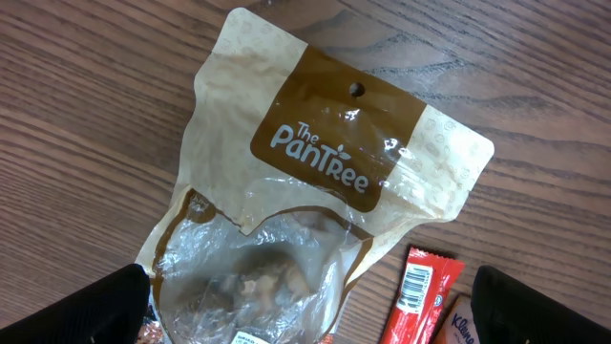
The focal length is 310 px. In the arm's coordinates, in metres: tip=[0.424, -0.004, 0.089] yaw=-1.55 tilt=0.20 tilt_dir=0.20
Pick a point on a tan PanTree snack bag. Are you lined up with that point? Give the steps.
Tan PanTree snack bag: pixel (326, 162)
Going straight down, the gripper lands at: (309, 205)
Offset right in the picture ~ 0.008 m
Offset up in the picture ~ 0.022 m
Picture right, in the arm's axes = (cos(yaw), sin(yaw)) = (cos(-1.55), sin(-1.55)) = (0.021, -1.000)
Picture up, in the arm's axes = (-sin(yaw), cos(yaw)) = (1.000, 0.021)
Move = offset right * picture right + offset up * picture up = 0.008 * (0.021, -1.000) + 0.022 * (1.000, 0.021) = (0.022, -0.008) m
Target = tip + move = (0.424, -0.004) + (0.022, -0.008) = (0.446, -0.012) m
Length of the move = sqrt(0.022**2 + (-0.008)**2) = 0.023 m
Lined up (within 0.02 m)? 0.023 >= 0.02, so no
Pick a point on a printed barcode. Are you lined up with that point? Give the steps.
Printed barcode: pixel (418, 272)
Going straight down, the gripper lands at: (309, 205)
Offset right in the picture ~ 0.067 m
Offset up in the picture ~ -0.050 m
Picture right, in the arm's axes = (cos(yaw), sin(yaw)) = (cos(-1.55), sin(-1.55)) = (0.021, -1.000)
Picture up, in the arm's axes = (-sin(yaw), cos(yaw)) = (1.000, 0.021)
Move = offset right * picture right + offset up * picture up = 0.067 * (0.021, -1.000) + (-0.050) * (1.000, 0.021) = (-0.049, -0.068) m
Target = tip + move = (0.424, -0.004) + (-0.049, -0.068) = (0.375, -0.072) m
Length of the move = sqrt((-0.049)**2 + (-0.068)**2) = 0.084 m
Lined up (within 0.02 m)? 0.084 >= 0.02, so no
